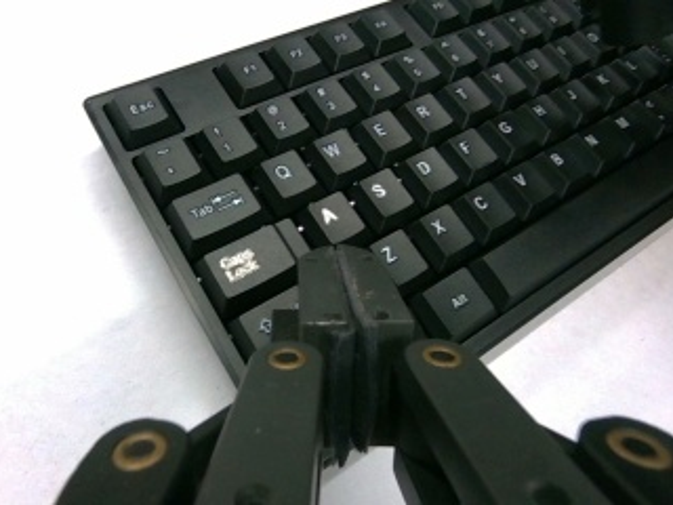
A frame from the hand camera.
point (545, 291) vs point (358, 322) depth delta:
6.9 centimetres.
deeper object, point (421, 32) vs point (112, 215):
Point (421, 32).
point (400, 186) observed depth:
14.4 centimetres.
point (322, 163) depth from viewpoint:
14.3 centimetres.
depth at point (188, 57):
17.6 centimetres.
point (322, 163) / point (400, 186) distance:
2.5 centimetres.
Euclidean distance point (188, 57) to point (358, 322):
14.8 centimetres.
point (421, 32) distance from point (545, 291):
10.9 centimetres.
